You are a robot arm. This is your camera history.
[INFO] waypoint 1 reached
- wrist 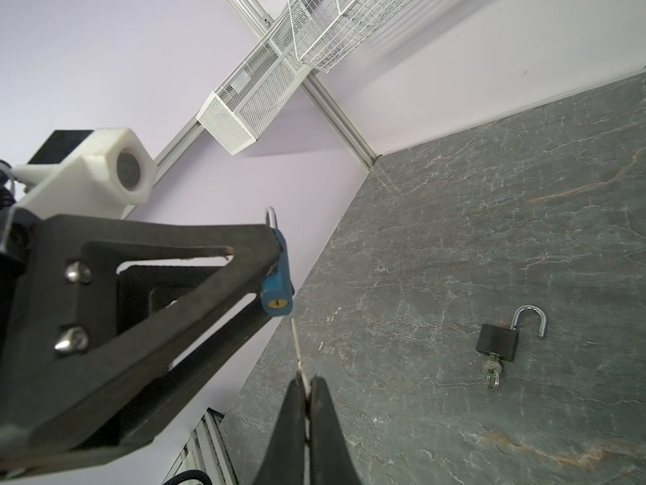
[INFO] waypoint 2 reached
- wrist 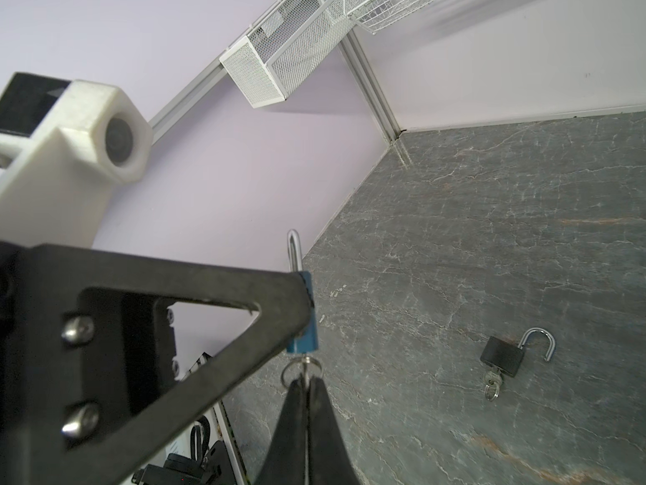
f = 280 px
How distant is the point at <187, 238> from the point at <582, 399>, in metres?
~0.611 m
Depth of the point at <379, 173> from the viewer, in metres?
Around 0.687 m.
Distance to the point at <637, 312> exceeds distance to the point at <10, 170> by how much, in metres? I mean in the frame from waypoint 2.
The point at <637, 312> is 0.199 m farther back.
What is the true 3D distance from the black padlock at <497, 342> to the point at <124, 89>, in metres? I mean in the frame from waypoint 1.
roughly 0.711 m
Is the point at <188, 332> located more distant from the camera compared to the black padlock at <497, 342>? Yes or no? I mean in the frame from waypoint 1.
no
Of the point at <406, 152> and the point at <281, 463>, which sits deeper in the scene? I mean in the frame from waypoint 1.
Farther: the point at <406, 152>
